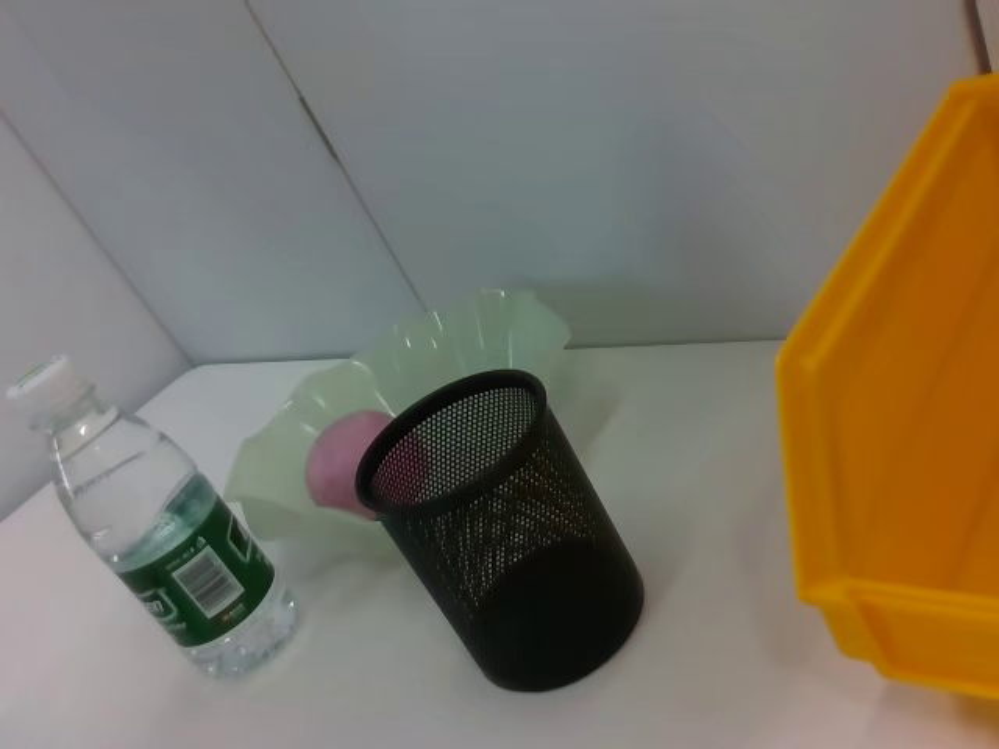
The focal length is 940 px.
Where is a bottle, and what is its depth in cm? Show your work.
Location: (136, 498)
Opposite edges: (36, 367), (261, 660)
Span in the image = √((261 − 36)² + (660 − 367)²) = 369 px
Real span ≈ 17.8 cm
Distance from the camera = focal length × real span / span in the image = 940 × 17.8 / 369 = 45.3 cm
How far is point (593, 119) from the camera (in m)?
0.484
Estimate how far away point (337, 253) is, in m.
0.695
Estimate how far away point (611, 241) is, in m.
0.531
